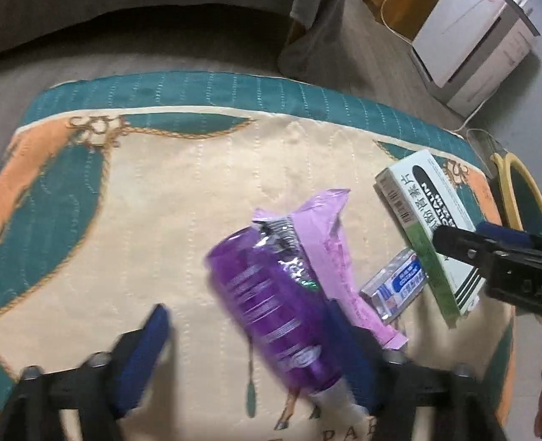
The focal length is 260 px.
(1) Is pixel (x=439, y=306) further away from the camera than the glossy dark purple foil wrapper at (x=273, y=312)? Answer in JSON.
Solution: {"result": true}
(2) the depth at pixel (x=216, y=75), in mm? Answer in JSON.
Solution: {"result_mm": 186}
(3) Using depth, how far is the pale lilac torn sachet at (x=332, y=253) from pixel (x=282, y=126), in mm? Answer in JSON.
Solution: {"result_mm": 101}
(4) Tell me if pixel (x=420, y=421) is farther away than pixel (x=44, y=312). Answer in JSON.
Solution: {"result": true}
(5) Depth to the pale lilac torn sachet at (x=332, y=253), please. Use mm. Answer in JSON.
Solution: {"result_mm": 136}
